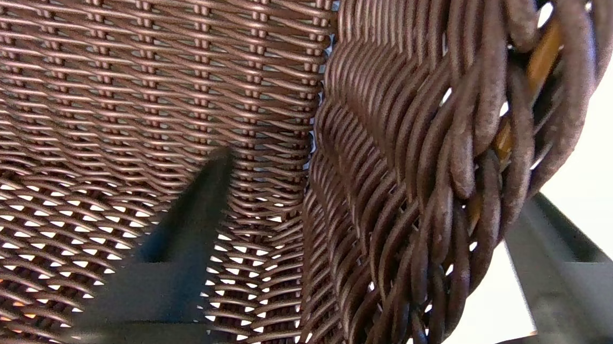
Point (231, 19) has a depth from the camera of 16 cm.
Point (228, 68) has a depth from the camera of 16 cm.
Point (608, 135) has a depth from the camera of 17 cm.
Point (584, 180) has a depth from the camera of 19 cm.
